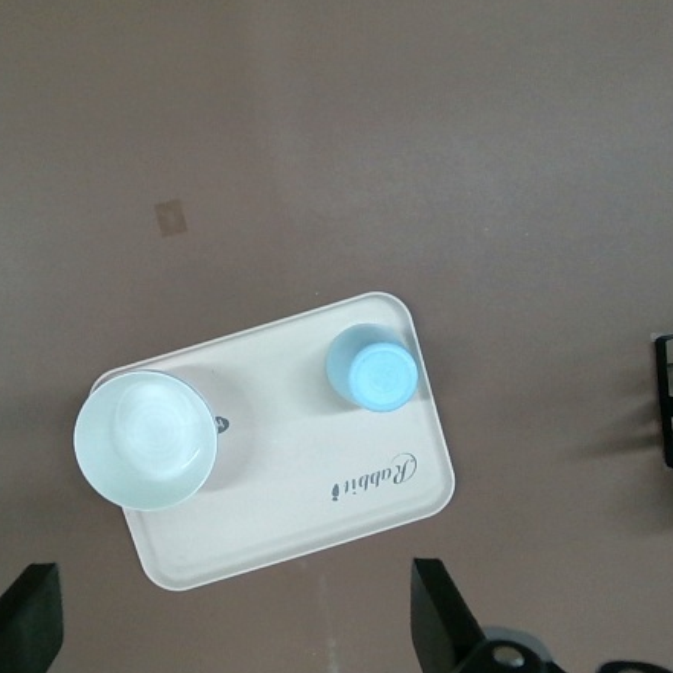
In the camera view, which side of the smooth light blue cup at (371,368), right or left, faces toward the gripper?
left
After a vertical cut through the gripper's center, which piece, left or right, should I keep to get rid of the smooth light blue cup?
left
